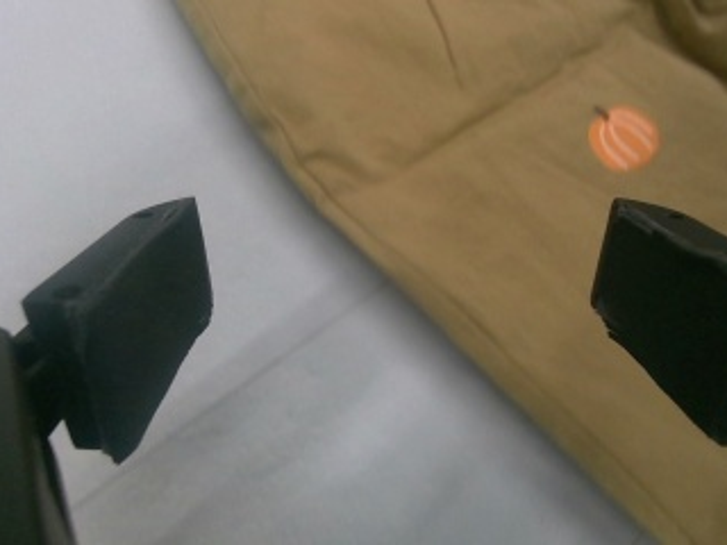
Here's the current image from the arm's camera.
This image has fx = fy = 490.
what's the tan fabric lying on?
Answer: a pale grey-white surface
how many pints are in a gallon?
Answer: 8 pints
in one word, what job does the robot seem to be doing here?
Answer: folding
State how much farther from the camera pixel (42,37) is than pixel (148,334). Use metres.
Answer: 0.091
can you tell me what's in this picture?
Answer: a robot gripper's two dark fingers are held over a tan cloth with a small orange pumpkin design on it, lying on a pale surface.
